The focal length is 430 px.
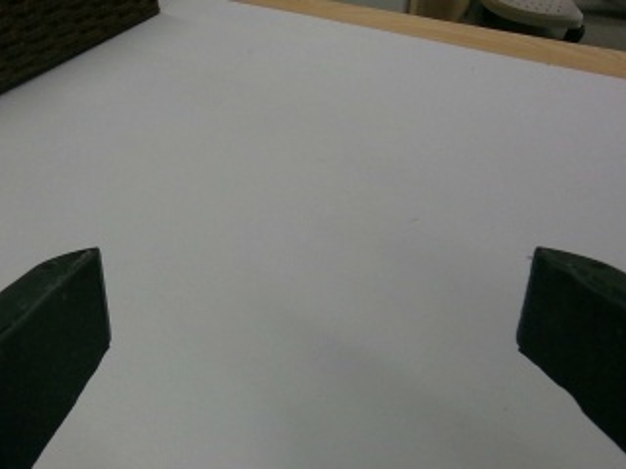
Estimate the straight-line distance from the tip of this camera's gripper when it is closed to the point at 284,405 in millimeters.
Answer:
100

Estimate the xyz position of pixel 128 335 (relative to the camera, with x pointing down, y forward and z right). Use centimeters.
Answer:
(5.2, 20.9, -9.5)

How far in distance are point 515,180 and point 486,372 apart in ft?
0.45

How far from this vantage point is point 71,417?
0.593 ft

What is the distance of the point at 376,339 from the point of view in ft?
0.68

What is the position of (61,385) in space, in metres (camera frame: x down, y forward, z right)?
(0.027, 0.071, -0.045)

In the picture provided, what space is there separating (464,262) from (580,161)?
121 millimetres

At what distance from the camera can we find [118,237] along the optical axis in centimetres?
25.5

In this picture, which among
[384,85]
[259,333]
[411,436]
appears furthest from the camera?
[384,85]

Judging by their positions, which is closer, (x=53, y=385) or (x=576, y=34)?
(x=53, y=385)

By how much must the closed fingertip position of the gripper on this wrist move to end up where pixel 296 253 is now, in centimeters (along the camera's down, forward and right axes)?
(0.4, 13.0, -0.8)

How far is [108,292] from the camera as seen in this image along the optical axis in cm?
22.6

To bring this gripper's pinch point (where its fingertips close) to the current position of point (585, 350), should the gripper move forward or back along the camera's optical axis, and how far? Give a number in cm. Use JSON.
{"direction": "back", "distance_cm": 3.1}

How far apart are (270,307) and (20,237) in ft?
0.57

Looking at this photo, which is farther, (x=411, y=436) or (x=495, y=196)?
(x=495, y=196)

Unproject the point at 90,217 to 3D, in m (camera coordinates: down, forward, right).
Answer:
(-0.011, 0.267, -0.146)

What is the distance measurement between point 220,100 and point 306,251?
0.604 feet

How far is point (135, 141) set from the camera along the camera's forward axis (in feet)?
1.06

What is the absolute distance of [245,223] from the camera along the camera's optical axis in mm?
259

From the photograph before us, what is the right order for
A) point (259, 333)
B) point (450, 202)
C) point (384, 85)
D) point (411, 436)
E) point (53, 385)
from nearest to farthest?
1. point (53, 385)
2. point (411, 436)
3. point (259, 333)
4. point (450, 202)
5. point (384, 85)

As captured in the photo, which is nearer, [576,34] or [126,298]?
[126,298]

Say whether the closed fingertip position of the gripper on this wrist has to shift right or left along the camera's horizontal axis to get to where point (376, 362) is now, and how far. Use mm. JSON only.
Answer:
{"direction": "right", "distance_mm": 30}

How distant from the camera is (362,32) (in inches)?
17.04

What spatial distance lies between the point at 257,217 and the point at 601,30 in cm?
184.0

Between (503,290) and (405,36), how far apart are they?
296mm

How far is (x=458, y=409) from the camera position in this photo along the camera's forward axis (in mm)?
183

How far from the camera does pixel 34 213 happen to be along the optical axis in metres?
0.27
